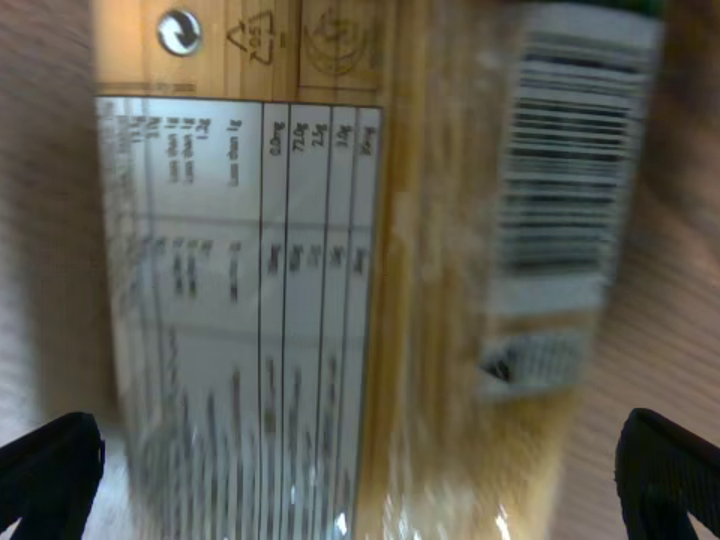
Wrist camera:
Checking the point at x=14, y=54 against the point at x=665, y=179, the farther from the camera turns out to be the point at x=665, y=179.
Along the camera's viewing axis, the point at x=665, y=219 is 114mm out.
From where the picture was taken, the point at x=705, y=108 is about 108mm away.
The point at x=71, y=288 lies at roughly 94mm from the camera.
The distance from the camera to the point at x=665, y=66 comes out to 104mm.
